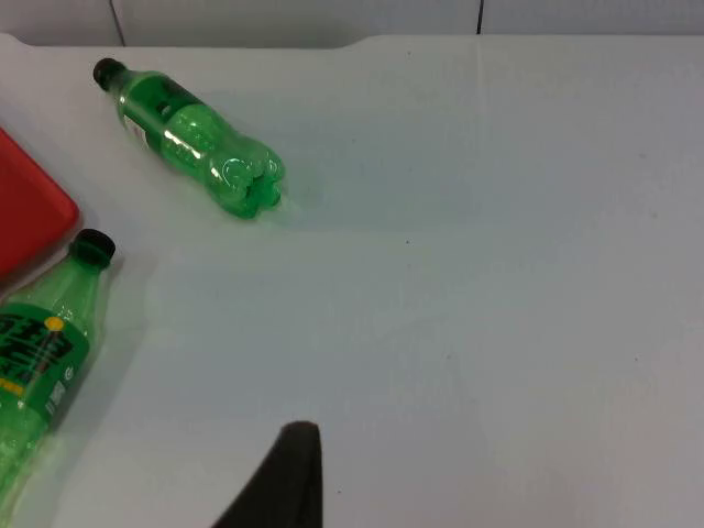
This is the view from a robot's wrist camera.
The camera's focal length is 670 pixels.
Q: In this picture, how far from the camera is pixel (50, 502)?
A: Approximately 40.4 centimetres.
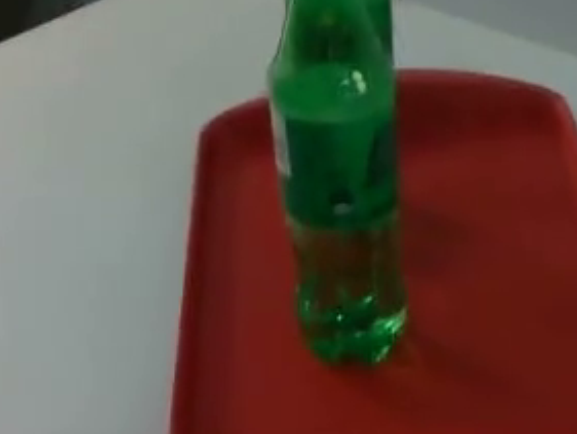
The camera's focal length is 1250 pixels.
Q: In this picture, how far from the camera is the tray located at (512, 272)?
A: Approximately 72.3 centimetres.
